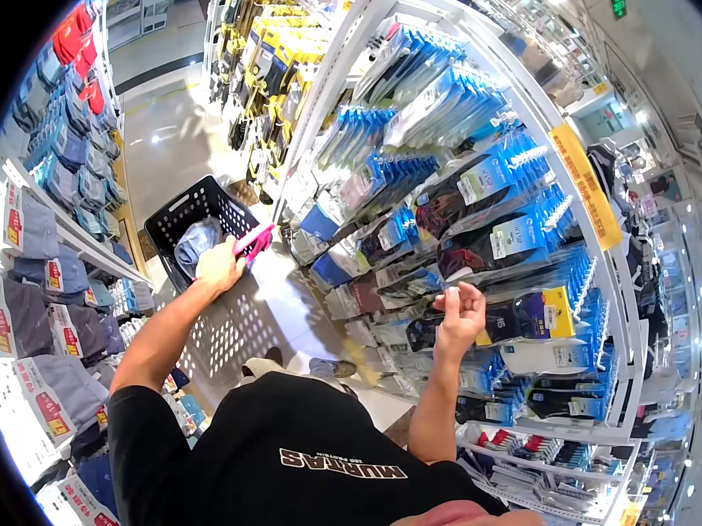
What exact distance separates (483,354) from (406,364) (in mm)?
405

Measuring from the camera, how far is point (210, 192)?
3.635 ft

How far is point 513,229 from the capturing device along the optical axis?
0.371 metres

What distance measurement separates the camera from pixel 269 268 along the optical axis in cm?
158.6

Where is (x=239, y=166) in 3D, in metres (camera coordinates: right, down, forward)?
(-0.768, -0.656, 1.631)

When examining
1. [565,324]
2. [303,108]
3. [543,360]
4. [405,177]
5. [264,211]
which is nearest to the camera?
[565,324]

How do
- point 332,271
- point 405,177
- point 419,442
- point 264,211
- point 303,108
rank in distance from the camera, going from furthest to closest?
1. point 264,211
2. point 332,271
3. point 303,108
4. point 405,177
5. point 419,442

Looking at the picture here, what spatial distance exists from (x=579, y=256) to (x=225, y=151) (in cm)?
209.4

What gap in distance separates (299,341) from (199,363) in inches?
25.11

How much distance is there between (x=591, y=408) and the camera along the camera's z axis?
363mm

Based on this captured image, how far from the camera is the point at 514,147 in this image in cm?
36.4

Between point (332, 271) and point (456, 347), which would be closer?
point (456, 347)

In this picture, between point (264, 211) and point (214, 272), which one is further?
point (264, 211)

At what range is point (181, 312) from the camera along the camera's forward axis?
35.4cm

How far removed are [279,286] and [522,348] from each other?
53.36 inches

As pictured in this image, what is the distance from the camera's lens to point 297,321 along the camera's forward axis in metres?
1.563

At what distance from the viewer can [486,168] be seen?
1.182ft

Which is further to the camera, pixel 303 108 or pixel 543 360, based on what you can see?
pixel 303 108

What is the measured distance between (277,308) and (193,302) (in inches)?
45.41

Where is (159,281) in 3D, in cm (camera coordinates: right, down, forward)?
(-121.1, 8.9, 136.9)

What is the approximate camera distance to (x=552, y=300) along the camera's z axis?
0.369 m

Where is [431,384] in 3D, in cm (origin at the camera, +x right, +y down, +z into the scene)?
(13.0, 20.3, 40.0)

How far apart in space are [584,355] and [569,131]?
478mm
